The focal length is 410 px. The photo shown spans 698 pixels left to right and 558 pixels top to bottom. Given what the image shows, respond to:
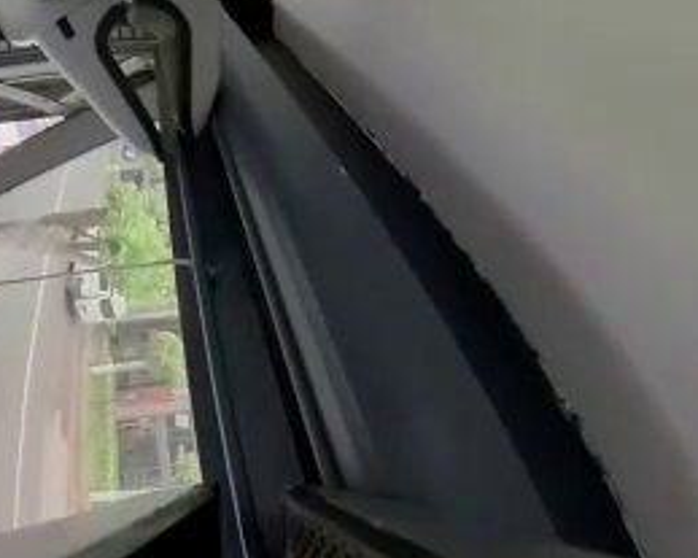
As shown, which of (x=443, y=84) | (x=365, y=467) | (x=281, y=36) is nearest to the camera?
(x=365, y=467)

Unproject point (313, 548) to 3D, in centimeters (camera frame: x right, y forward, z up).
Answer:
(-0.5, 8.1, -6.0)

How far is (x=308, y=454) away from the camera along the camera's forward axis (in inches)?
4.48

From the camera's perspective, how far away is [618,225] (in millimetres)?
117

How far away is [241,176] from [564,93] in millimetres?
129

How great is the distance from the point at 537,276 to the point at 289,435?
10.4cm

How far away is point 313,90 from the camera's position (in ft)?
0.99

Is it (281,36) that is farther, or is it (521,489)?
(281,36)

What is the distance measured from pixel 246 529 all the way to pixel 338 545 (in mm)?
42

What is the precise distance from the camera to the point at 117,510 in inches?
2.89

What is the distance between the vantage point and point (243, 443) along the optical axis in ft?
0.37

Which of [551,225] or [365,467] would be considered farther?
[551,225]

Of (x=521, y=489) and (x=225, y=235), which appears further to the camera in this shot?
(x=225, y=235)

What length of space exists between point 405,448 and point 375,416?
0.01 metres

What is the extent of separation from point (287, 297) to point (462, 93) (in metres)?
0.12

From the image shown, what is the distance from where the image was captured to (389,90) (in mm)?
225

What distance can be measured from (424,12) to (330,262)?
0.14 m

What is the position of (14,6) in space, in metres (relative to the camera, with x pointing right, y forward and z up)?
(-0.155, 0.134, 0.140)

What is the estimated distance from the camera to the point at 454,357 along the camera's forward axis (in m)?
0.13

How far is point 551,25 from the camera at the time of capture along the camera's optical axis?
0.12m

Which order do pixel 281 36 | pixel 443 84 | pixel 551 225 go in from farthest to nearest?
1. pixel 281 36
2. pixel 443 84
3. pixel 551 225

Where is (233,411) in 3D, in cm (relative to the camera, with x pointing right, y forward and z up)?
(-3.5, 11.8, -4.1)

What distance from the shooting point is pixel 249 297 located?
142mm
